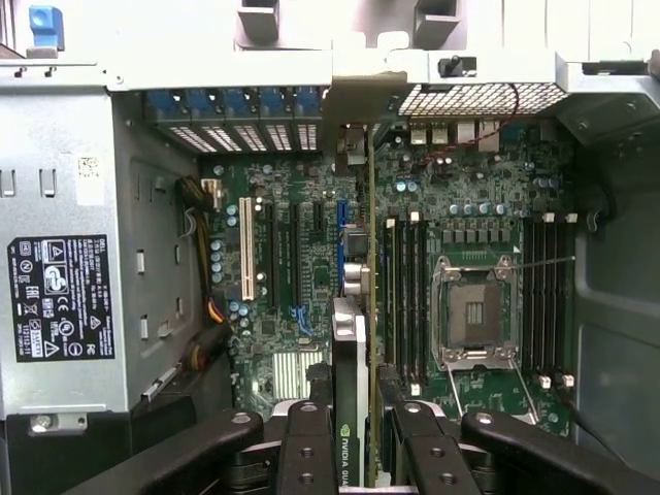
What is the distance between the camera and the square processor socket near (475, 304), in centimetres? Approx. 35.8 centimetres
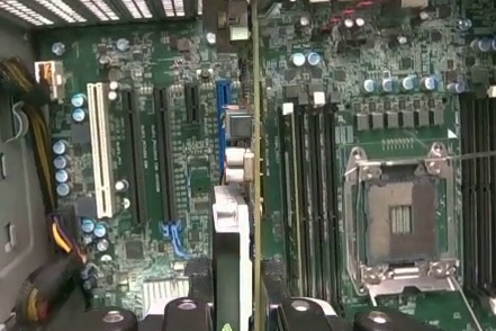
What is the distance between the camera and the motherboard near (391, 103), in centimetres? Approx. 29.6 centimetres
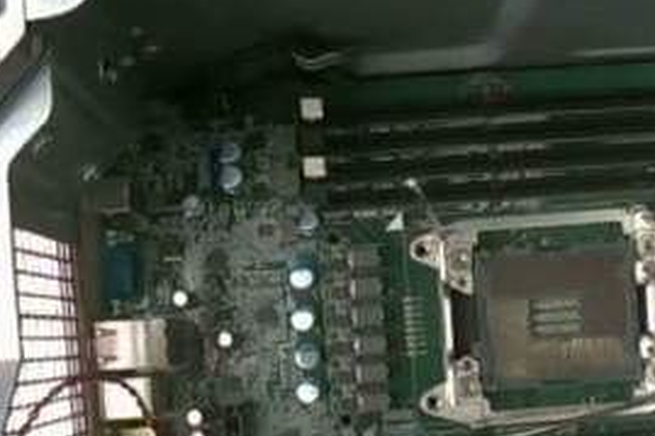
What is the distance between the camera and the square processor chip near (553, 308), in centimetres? Approx. 35.1 centimetres
